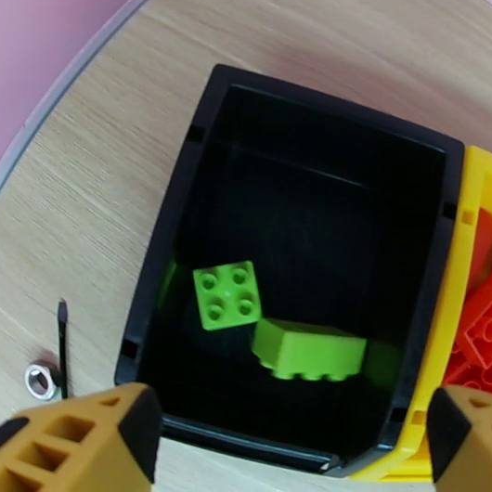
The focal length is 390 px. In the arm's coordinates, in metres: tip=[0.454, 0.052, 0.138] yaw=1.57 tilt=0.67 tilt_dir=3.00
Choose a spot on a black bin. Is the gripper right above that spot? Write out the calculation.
Black bin: at (333, 110)
Spot straight below the gripper: (273, 354)
Offset right in the image: about 0.021 m
Offset up in the image: about 0.105 m
Image right, in the arm's axes = (cos(yaw), sin(yaw)) = (cos(1.57), sin(1.57)) = (0.001, 1.000)
Image up, in the arm's axes = (-sin(yaw), cos(yaw)) = (-1.000, 0.001)
Move = offset right * image right + offset up * image up = 0.021 * (0.001, 1.000) + 0.105 * (-1.000, 0.001) = (-0.105, 0.021) m
Goal = tip + move = (0.454, 0.052) + (-0.105, 0.021) = (0.349, 0.073) m
Length of the move = sqrt((-0.105)^2 + 0.021^2) = 0.107 m
Lined up (within 0.02 m)? 0.107 >= 0.02, so no
